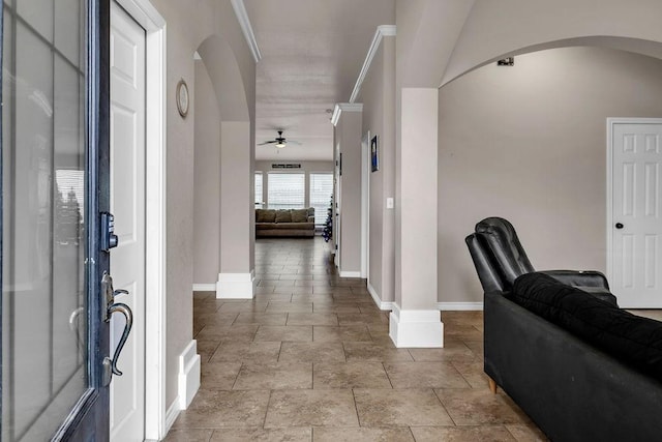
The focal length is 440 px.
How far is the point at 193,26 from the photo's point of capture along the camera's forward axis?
2.46 m

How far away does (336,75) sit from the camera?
555cm

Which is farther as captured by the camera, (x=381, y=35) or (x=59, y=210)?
(x=381, y=35)

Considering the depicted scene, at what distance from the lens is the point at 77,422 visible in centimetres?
74

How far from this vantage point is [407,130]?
3.39m

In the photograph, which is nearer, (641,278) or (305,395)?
(305,395)

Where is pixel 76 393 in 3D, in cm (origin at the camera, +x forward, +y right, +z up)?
(78, -45, -30)

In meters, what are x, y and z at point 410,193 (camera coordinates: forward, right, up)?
(3.39, 0.61, 0.21)

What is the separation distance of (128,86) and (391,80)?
2936mm

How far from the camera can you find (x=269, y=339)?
138 inches

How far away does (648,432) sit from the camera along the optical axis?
1.17 m

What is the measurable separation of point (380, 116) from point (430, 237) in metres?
1.71

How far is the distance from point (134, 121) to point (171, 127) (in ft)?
0.85

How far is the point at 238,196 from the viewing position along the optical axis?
493 centimetres

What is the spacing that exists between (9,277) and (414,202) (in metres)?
2.98

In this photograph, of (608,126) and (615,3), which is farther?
(608,126)

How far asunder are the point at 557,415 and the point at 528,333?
1.12ft

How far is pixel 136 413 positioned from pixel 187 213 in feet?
3.32

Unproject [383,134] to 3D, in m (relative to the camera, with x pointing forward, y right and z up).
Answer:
(4.40, 0.52, 0.87)

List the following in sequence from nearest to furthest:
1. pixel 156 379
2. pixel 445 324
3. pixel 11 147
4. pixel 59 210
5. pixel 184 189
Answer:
1. pixel 11 147
2. pixel 59 210
3. pixel 156 379
4. pixel 184 189
5. pixel 445 324

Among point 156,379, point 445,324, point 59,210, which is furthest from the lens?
point 445,324

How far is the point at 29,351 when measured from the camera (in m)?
0.69

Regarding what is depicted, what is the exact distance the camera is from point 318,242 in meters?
12.2
